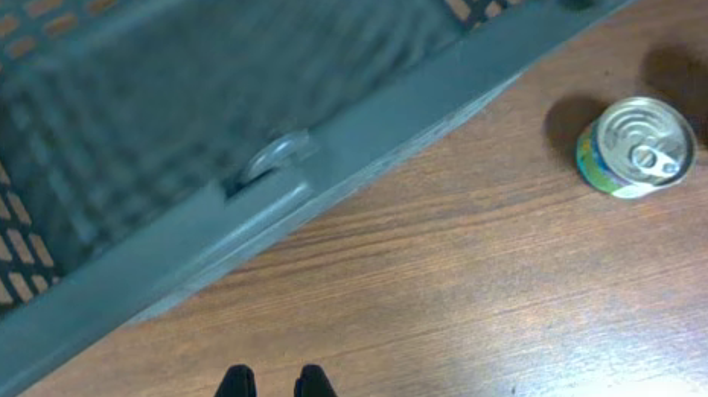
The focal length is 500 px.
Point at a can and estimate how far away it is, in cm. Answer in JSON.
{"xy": [637, 143], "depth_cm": 38.3}
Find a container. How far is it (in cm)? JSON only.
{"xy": [102, 108], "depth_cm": 38.8}
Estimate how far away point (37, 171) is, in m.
0.375
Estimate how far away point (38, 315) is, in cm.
10.7
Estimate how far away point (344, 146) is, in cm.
12.0
